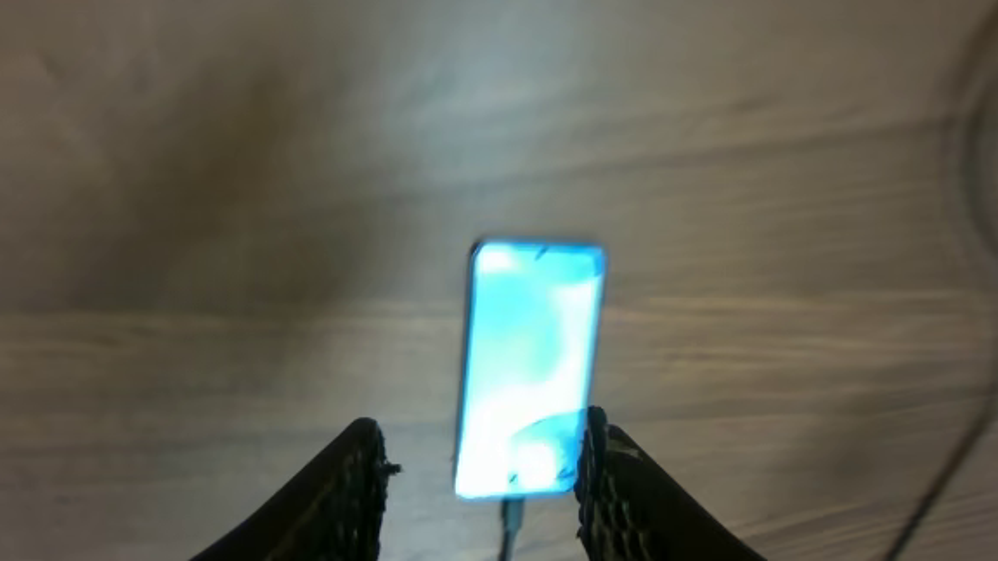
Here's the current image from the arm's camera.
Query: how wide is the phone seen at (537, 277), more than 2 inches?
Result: Yes
